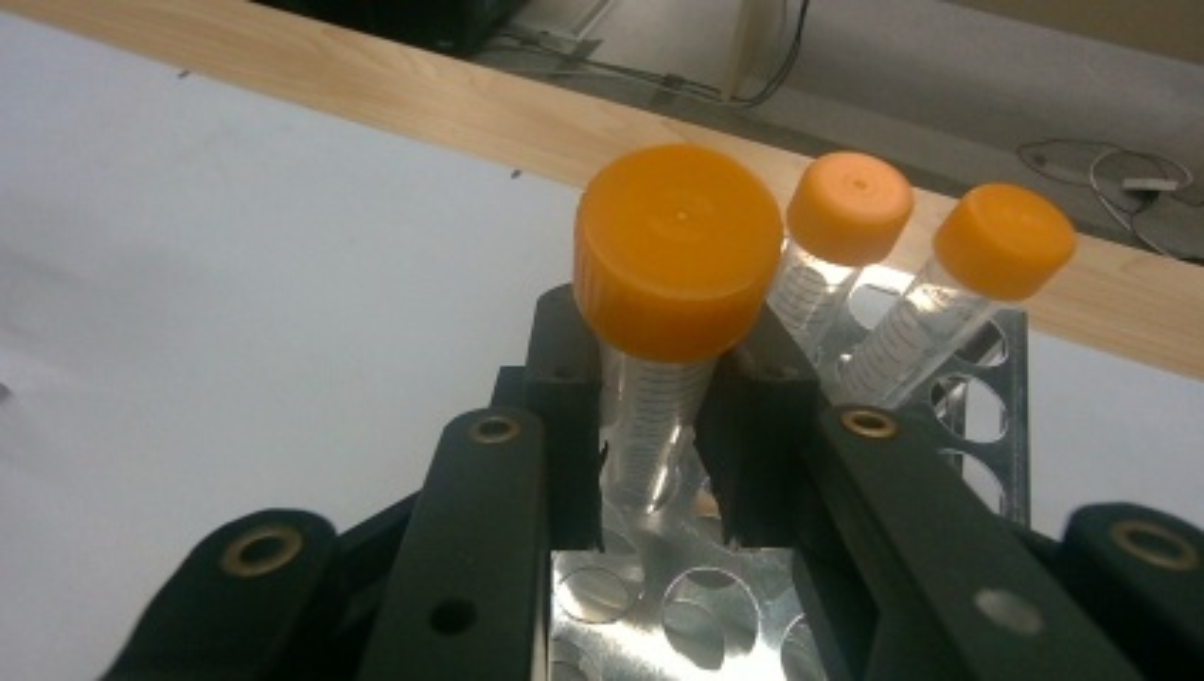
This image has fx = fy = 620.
For someone behind the camera facing the same way, is the orange-capped tube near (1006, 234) on their left-hand side?
A. yes
B. no
B
Someone sharing the camera's viewpoint is told to glance toward the orange-capped tube. With 12 o'clock straight ahead, should they glance nearer 9 o'clock or 3 o'clock?
A. 9 o'clock
B. 3 o'clock
B
